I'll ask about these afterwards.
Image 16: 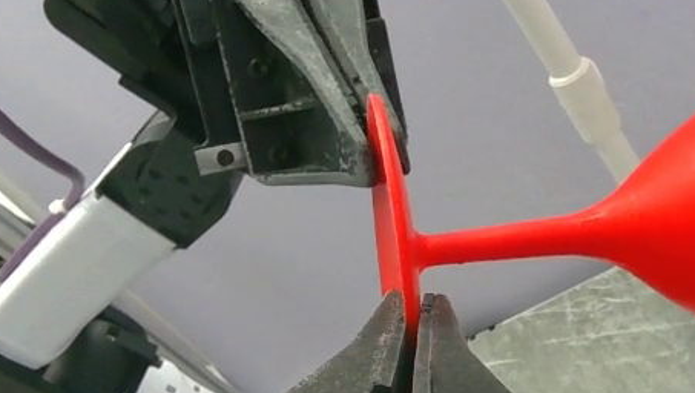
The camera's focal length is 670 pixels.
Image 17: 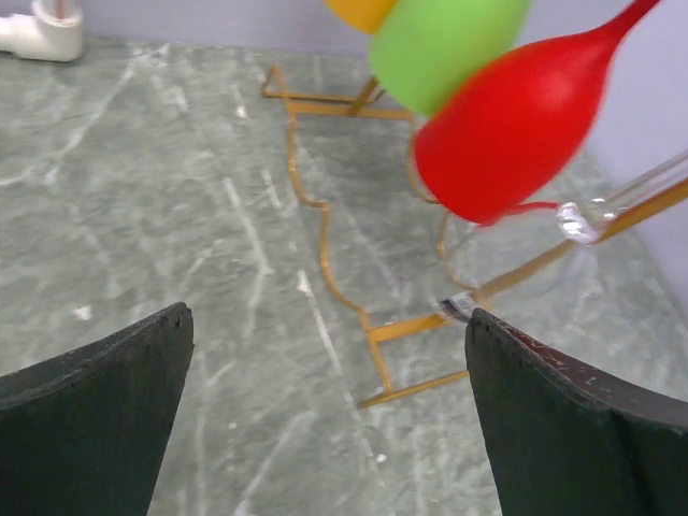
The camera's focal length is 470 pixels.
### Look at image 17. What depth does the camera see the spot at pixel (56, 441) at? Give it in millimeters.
Approx. 79 mm.

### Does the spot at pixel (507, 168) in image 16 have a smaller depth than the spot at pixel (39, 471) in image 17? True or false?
False.

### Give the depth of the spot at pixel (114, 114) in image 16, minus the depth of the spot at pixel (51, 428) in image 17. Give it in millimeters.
695 mm.

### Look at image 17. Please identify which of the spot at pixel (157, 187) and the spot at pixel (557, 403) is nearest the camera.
The spot at pixel (557, 403).

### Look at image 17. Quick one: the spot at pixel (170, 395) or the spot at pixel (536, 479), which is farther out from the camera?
The spot at pixel (170, 395).

